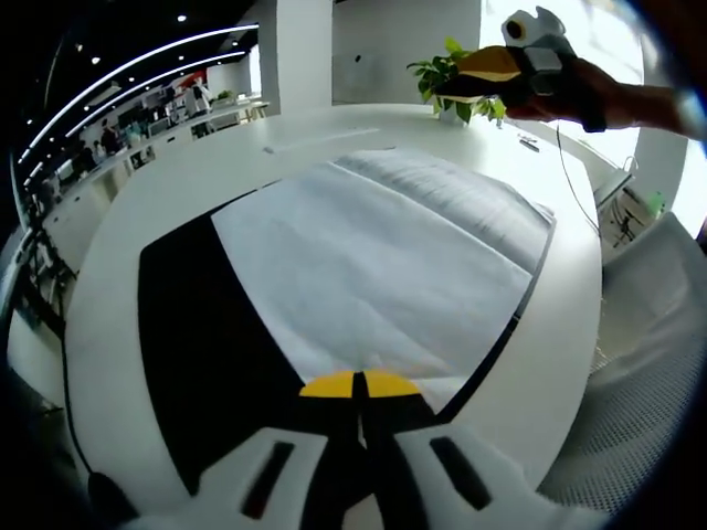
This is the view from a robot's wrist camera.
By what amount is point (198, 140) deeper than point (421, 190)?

Roughly 39.0 cm.

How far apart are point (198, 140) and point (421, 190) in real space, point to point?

Roughly 87.9 cm.

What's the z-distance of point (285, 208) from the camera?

Roughly 24.2 cm.

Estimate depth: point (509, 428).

Roughly 9.0 cm.

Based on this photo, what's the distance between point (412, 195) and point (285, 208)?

Roughly 14.0 cm.

